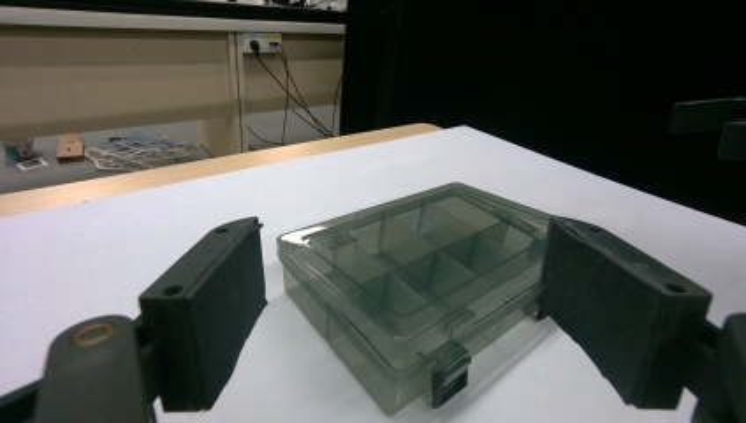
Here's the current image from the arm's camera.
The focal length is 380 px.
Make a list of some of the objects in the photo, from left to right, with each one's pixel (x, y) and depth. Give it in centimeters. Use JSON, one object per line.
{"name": "white cable bundle", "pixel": [138, 152], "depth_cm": 201.7}
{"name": "white power outlet", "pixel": [264, 41], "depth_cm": 166.1}
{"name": "clear plastic compartment box", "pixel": [405, 291], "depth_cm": 24.5}

